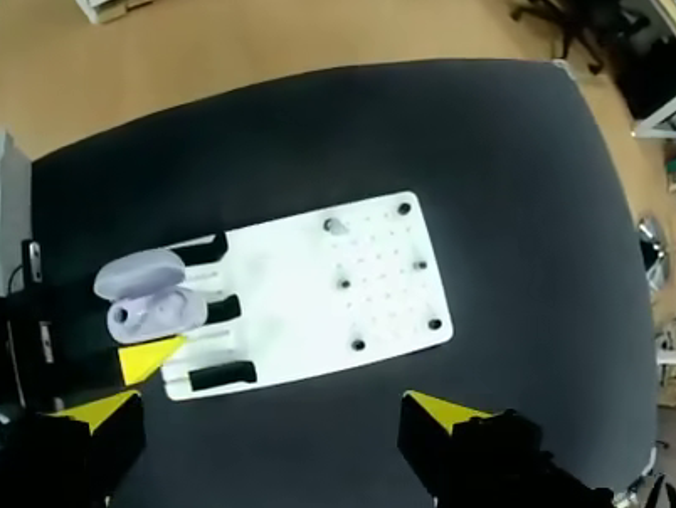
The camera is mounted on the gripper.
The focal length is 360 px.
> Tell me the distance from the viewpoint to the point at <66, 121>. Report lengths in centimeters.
Roughly 117.6 centimeters.
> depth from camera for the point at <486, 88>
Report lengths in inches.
Roughly 16.6 inches.
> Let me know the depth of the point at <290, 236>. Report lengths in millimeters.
About 354 millimeters.
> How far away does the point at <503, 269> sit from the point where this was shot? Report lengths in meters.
Looks like 0.373 meters.
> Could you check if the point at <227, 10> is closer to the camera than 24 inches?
no
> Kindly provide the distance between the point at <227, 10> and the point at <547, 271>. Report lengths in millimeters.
It comes to 1678 millimeters.
